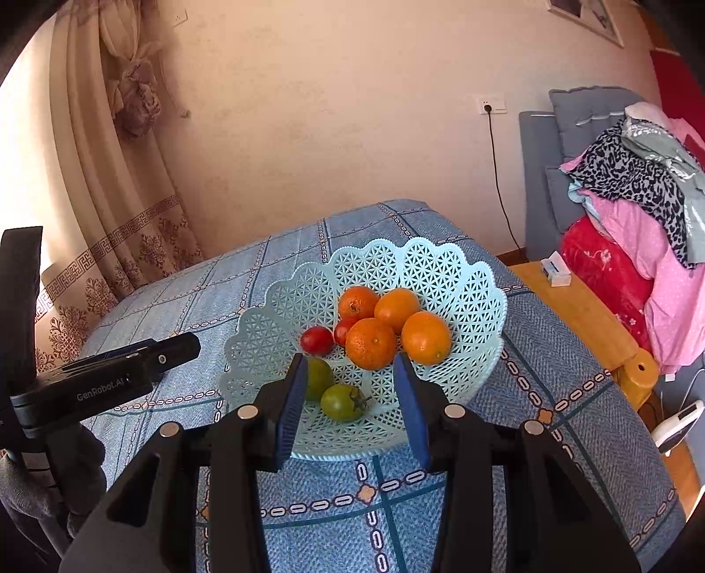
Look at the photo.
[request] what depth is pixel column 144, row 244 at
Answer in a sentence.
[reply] From the lens, pixel column 144, row 244 is about 29.5in away.
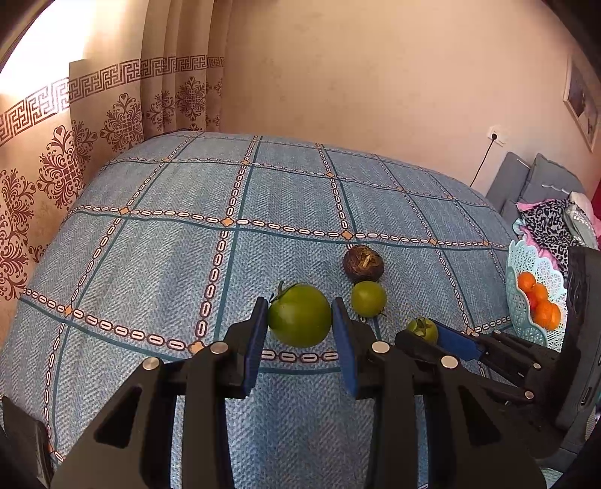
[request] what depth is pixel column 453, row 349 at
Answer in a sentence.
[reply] From the lens, pixel column 453, row 349 is about 5.3in away.
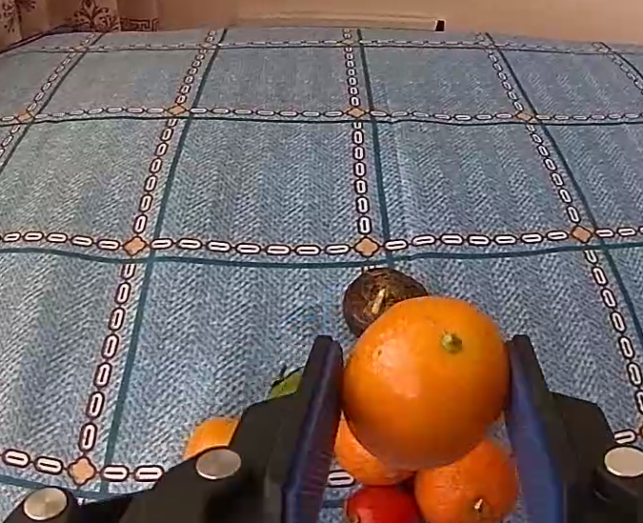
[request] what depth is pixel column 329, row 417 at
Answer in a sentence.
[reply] From the lens, pixel column 329, row 417 is about 4.1in away.
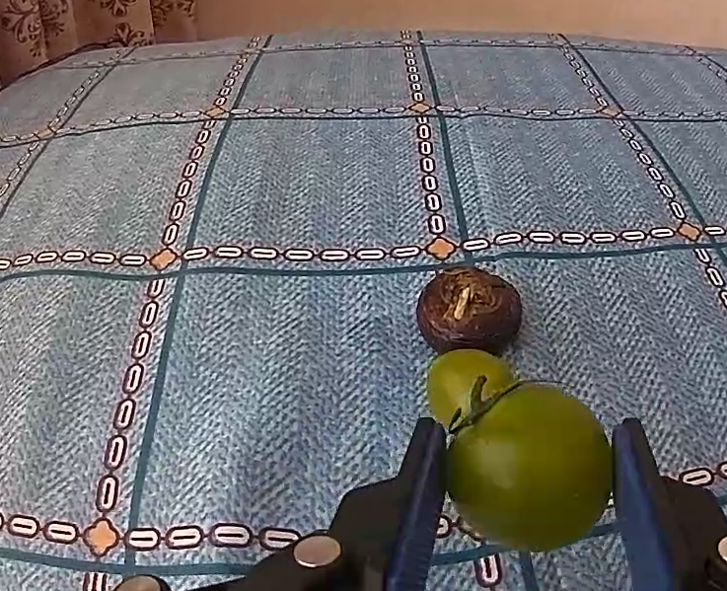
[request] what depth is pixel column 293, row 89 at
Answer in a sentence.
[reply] From the lens, pixel column 293, row 89 is about 15.0in away.
